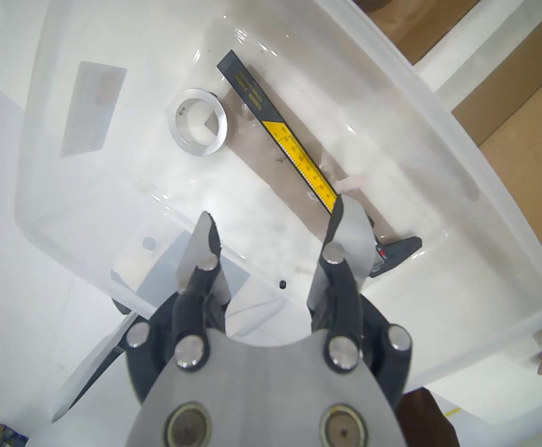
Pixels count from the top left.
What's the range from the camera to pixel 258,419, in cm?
4.6

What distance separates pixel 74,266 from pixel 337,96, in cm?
22.0

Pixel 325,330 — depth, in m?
0.063

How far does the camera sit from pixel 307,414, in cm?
4.7

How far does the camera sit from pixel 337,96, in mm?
151

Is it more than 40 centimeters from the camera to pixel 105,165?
no

